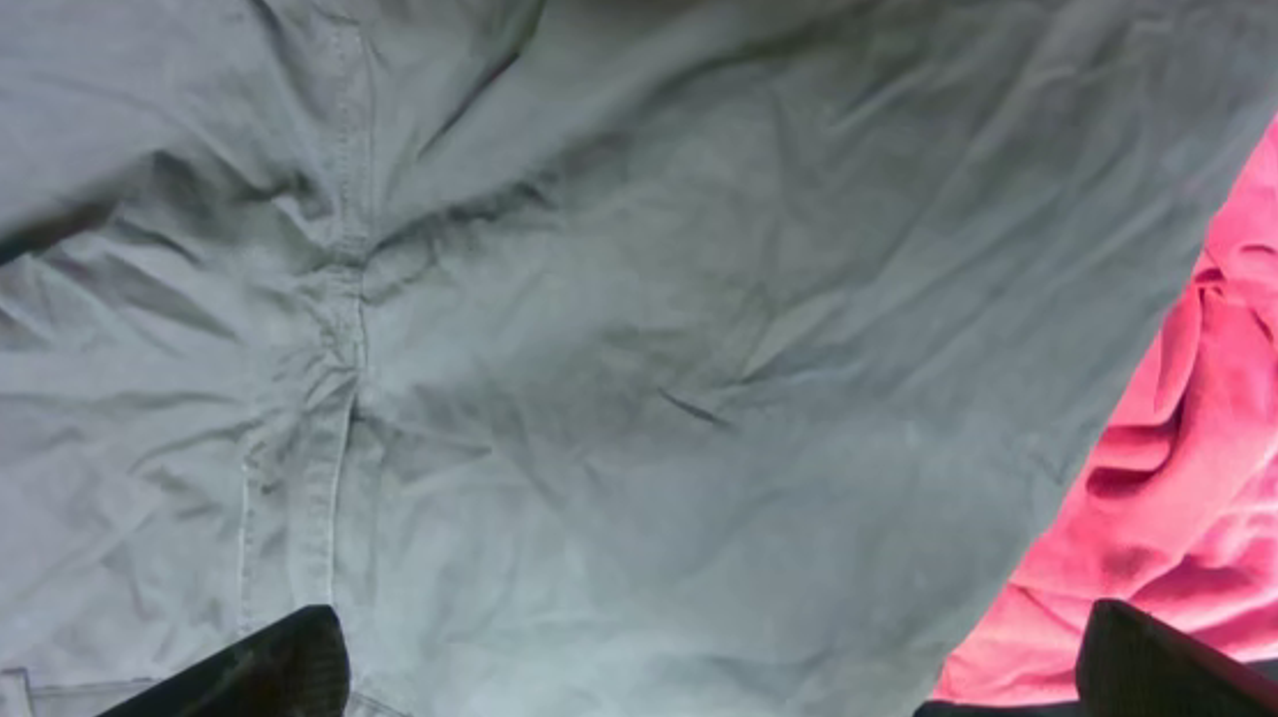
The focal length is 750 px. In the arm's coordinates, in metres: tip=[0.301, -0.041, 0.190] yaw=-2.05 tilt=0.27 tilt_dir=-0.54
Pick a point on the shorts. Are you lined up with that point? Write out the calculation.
Shorts: pixel (665, 375)
Where the gripper would land: (700, 408)
Error right in the image ≈ -0.012 m
Error up in the image ≈ 0.013 m
Image right, in the arm's axes = (cos(yaw), sin(yaw)) = (cos(-2.05), sin(-2.05)) = (-0.461, -0.887)
Image up, in the arm's axes = (-sin(yaw), cos(yaw)) = (0.887, -0.461)
Move = error right * image right + error up * image up = -0.012 * (-0.461, -0.887) + 0.013 * (0.887, -0.461) = (0.017, 0.005) m
Target = tip + move = (0.301, -0.041) + (0.017, 0.005) = (0.318, -0.036) m
Length of the move = sqrt(0.017^2 + 0.005^2) = 0.018 m
Lined up (within 0.02 m)? 0.018 < 0.02, so yes
